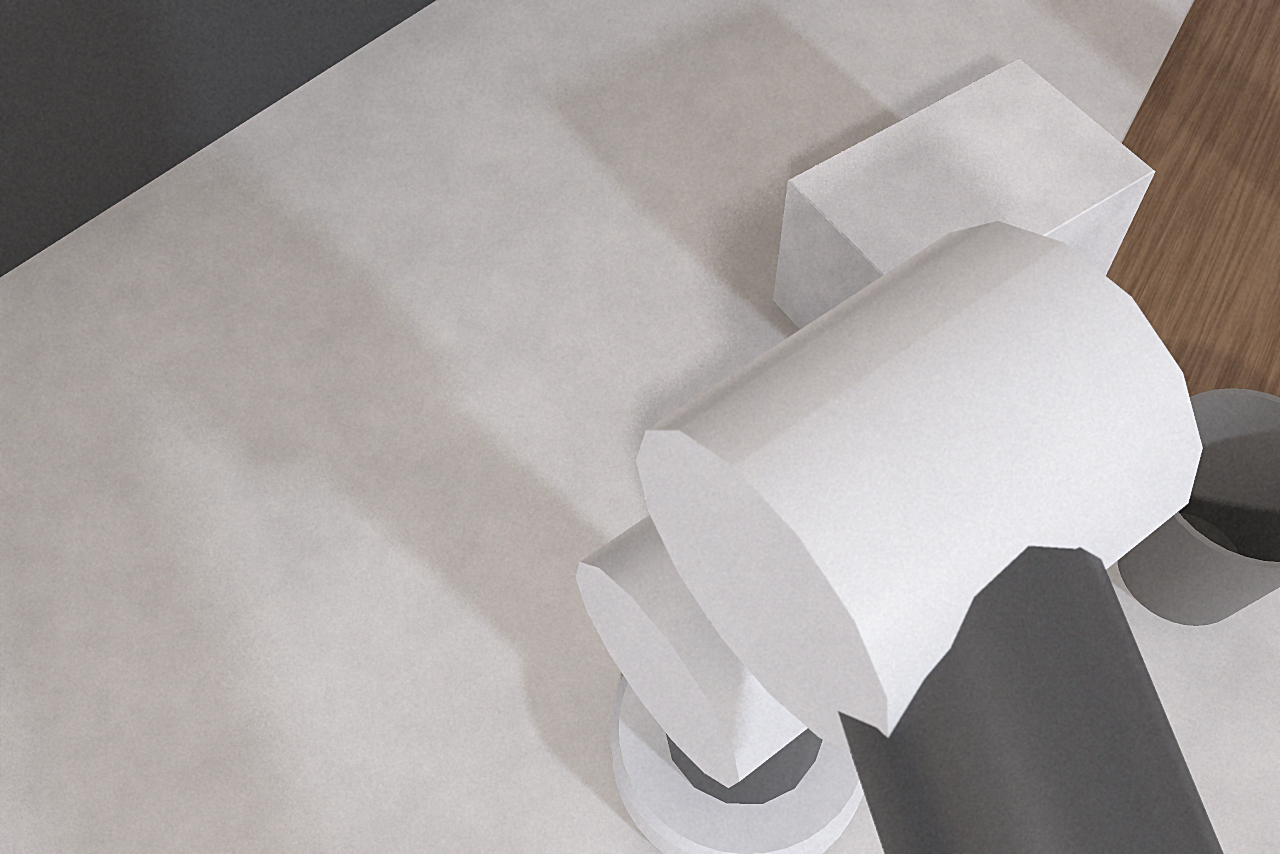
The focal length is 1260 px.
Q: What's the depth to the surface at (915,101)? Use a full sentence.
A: The distance between the camera and the surface at (915,101) comes out to 79.3cm.
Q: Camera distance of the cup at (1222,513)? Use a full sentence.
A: The distance from the camera to the cup at (1222,513) is 62.1cm.
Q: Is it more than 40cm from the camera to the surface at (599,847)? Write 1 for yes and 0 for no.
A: 1
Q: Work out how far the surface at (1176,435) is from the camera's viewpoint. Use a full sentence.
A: The distance from the camera to the surface at (1176,435) is 27.6cm.
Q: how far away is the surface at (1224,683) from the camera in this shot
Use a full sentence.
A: The range from the camera to the surface at (1224,683) is 59.0cm.
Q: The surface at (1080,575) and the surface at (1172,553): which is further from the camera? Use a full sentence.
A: Measured from the camera, the farther of the surface at (1080,575) and the surface at (1172,553) is the surface at (1172,553).
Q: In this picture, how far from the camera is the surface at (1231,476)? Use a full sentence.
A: The scene depth at the surface at (1231,476) is 60.4cm.
